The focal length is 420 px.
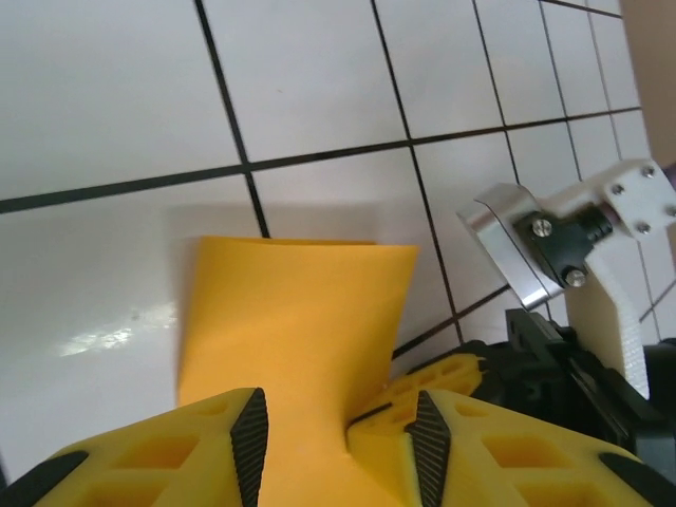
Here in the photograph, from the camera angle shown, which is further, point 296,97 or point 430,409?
point 296,97

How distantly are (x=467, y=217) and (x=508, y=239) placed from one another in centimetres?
1.7

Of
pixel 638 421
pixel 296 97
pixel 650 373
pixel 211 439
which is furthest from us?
pixel 296 97

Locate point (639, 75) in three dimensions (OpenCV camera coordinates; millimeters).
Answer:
(348, -207, 474)

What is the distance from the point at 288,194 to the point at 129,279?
0.07 m

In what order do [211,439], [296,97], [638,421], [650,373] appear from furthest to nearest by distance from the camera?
[296,97]
[650,373]
[638,421]
[211,439]

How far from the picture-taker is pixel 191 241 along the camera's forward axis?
15.0cm

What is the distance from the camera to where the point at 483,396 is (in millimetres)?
145

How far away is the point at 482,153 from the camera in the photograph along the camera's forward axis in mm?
265

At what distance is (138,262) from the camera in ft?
0.46

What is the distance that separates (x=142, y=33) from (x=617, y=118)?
0.45 m

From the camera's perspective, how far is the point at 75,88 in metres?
0.13

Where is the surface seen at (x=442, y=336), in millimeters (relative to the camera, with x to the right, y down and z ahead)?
(57, 43, 226)

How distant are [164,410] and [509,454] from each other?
0.369 ft

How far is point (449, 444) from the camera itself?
6.9cm

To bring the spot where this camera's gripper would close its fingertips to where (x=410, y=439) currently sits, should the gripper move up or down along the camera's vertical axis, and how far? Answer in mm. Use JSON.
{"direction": "down", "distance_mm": 32}

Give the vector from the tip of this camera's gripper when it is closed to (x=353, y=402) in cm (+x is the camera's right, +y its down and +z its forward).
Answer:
(0.6, 3.1, 9.1)

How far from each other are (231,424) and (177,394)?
0.08 metres

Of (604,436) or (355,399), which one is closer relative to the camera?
(604,436)

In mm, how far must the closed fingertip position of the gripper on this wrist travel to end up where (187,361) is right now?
74

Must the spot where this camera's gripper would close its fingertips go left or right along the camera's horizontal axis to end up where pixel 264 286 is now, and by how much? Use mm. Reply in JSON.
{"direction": "left", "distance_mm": 29}

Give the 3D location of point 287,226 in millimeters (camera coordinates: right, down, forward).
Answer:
(-20, -12, 175)

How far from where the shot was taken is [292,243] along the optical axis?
0.551ft

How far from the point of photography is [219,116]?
6.36 inches

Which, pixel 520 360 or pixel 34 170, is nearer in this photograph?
pixel 34 170

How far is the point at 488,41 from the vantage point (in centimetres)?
28.4

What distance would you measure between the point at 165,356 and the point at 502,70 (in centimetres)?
28.3
